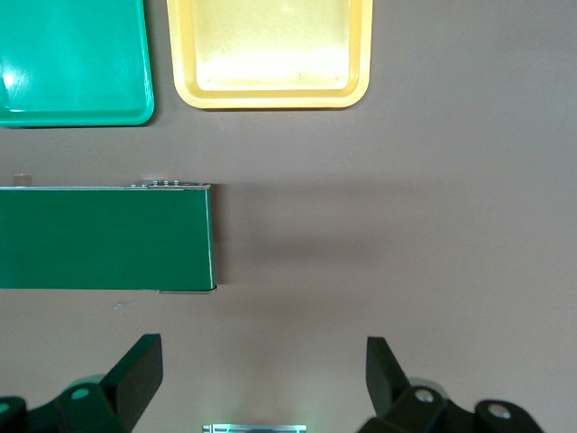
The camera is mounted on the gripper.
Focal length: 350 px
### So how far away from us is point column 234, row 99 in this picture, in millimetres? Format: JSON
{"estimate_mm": 487}

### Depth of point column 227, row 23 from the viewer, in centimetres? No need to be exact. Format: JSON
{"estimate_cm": 48}

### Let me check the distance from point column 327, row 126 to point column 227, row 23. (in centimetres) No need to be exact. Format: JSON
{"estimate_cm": 20}

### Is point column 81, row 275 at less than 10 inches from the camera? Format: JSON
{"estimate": false}

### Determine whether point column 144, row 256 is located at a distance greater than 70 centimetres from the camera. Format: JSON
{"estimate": false}

